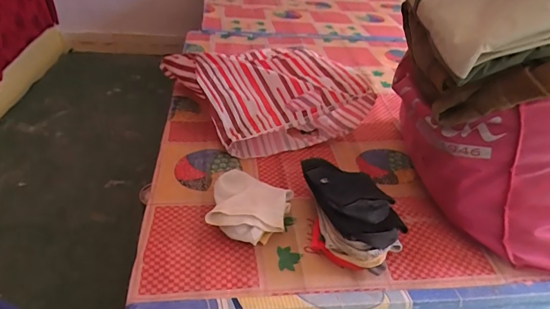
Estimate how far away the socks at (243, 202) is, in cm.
56.3
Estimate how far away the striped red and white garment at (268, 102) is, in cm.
80.5
